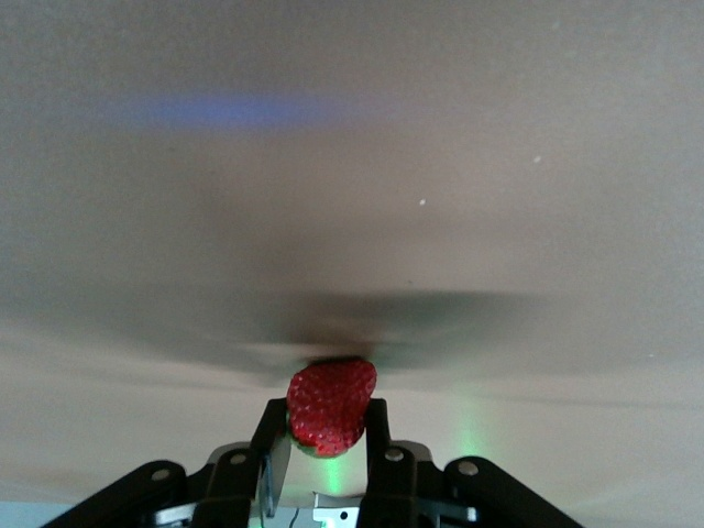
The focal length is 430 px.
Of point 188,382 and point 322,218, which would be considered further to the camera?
point 188,382

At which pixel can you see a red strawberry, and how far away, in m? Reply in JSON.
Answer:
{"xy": [331, 399], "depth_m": 0.141}

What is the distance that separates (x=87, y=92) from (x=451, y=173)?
2.52 inches

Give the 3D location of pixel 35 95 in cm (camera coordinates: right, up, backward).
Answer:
(-5.4, 2.9, -7.1)

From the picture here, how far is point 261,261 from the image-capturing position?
10.6 cm

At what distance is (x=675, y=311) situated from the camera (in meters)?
0.113

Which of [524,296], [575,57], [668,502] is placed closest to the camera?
[575,57]

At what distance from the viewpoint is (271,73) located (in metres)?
0.065

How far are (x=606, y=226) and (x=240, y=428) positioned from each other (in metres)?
0.221

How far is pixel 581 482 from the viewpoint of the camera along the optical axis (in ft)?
1.032

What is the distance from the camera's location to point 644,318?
4.59 inches

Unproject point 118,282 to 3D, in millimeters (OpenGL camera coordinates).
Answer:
(-66, -5, -119)

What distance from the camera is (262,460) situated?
121 millimetres

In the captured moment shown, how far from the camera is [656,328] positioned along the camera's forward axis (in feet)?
0.396

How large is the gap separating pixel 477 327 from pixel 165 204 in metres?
0.091

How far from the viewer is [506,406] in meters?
0.183

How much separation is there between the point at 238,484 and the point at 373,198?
0.077 meters

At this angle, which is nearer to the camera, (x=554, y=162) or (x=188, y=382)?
(x=554, y=162)
